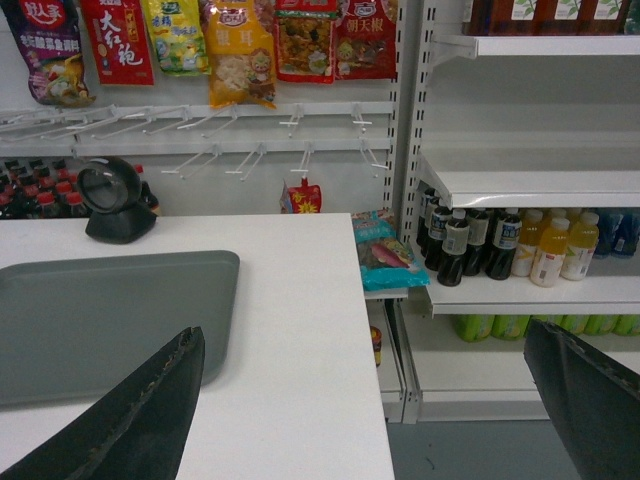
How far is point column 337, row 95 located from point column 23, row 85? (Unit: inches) roughly 31.2 inches
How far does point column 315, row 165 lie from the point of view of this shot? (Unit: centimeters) roughly 114.1 centimeters
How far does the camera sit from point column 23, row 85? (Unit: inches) roughly 39.7 inches
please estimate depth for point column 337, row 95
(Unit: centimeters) roughly 104.5 centimeters
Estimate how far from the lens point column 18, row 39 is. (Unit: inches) roughly 36.7 inches
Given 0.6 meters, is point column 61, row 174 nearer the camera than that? no
